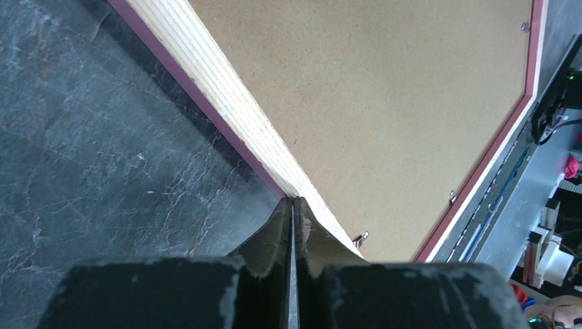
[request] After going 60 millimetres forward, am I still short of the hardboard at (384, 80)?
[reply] yes
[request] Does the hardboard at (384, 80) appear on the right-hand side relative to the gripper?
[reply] yes
